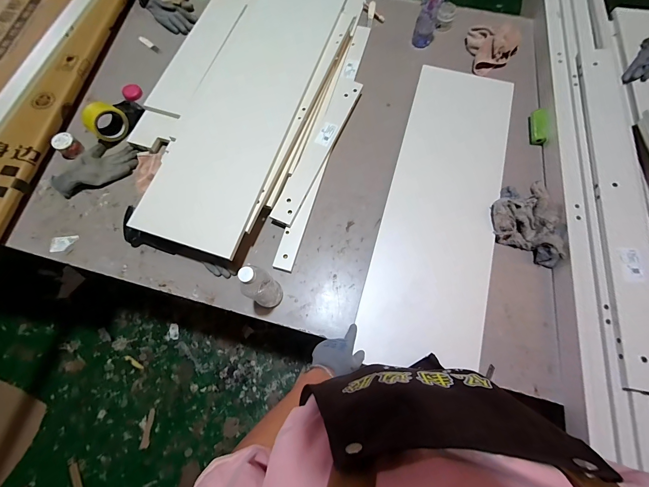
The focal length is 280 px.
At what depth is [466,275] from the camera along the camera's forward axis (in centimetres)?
71.2

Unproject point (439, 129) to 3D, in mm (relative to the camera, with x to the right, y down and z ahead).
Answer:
(347, -343, 855)

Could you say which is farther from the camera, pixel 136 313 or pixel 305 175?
pixel 136 313

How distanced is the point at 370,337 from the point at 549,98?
86.2cm

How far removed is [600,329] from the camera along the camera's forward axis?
23.41 inches

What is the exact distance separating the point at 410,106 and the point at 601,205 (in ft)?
1.80

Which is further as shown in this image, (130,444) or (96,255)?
(130,444)

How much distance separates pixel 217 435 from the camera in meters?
1.27

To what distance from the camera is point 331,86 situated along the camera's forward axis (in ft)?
2.87

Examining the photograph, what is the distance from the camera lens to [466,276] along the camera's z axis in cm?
71.1

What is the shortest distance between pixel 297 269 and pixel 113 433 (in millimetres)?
1308

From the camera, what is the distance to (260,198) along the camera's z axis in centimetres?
69.4

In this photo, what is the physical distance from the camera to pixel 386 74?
3.021 ft

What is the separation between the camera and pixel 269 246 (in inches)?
28.82

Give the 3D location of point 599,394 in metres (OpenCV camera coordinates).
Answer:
(0.541, 0.297, 0.560)

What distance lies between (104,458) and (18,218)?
1132mm

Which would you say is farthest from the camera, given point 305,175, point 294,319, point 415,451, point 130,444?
point 130,444

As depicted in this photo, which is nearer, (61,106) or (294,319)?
(294,319)

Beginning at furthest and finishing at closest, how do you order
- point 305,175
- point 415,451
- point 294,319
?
point 305,175, point 294,319, point 415,451

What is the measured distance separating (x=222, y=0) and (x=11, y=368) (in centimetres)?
188.0

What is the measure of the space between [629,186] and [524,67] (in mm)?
521

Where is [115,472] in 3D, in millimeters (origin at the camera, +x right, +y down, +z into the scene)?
(-901, 991, 1229)

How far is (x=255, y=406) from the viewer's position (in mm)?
1303
